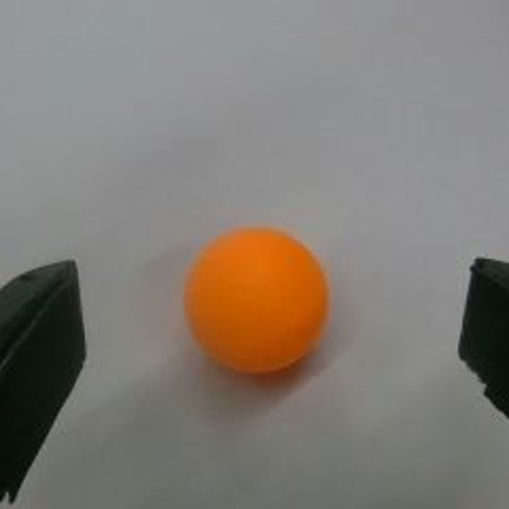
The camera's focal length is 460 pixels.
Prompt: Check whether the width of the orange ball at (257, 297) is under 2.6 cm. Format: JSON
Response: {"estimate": false}

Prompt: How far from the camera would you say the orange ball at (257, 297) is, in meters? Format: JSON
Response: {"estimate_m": 0.115}

